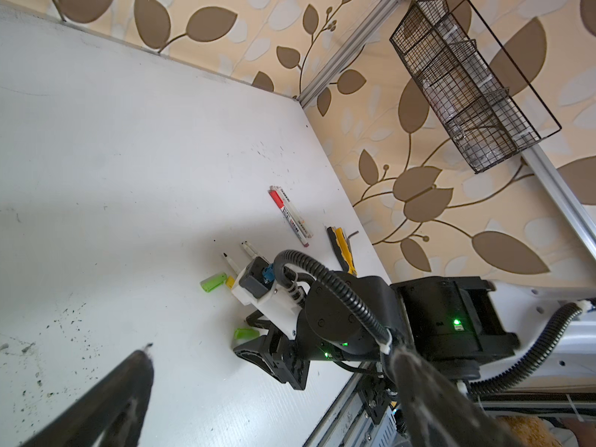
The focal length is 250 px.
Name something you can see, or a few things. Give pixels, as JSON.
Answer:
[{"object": "green cap", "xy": [245, 333]}, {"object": "yellow cap", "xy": [230, 281]}]

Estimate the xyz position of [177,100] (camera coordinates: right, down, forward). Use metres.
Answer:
(-0.242, -0.229, 0.474)

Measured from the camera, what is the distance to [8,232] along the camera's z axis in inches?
9.02

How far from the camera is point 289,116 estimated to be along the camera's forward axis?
0.779 meters

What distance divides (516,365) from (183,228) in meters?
0.401

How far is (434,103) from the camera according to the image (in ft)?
1.996

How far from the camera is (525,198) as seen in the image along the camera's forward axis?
637mm

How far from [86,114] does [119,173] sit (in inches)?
3.86

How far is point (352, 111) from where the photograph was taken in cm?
84.7

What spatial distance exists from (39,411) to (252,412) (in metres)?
0.229

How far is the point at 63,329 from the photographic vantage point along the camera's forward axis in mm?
231

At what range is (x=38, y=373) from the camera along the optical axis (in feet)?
0.684

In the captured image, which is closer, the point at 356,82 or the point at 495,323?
the point at 495,323

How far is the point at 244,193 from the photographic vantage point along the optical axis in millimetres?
496

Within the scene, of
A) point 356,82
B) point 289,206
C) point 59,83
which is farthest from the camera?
point 356,82

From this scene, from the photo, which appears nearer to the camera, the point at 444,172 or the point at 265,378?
the point at 265,378

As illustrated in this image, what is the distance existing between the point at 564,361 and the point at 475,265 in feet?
1.678

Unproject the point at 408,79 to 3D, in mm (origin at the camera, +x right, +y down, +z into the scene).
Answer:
(309, -384, 743)
